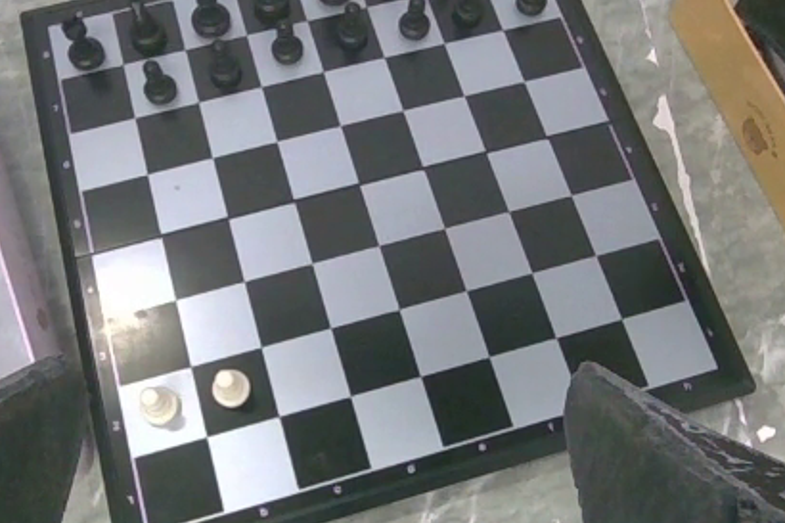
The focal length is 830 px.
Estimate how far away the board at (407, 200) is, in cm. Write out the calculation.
Physical span: about 28.0 cm
Edge pixels: (72, 296), (640, 134)
Apparent span = sqrt((640 - 72)^2 + (296 - 134)^2) = 591 px
Distance from the camera = focal length * physical span / apparent span = 830 * 28.0 / 591 = 39.3 cm
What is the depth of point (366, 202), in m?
0.389
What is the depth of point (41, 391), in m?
0.127
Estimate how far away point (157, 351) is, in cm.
36.3
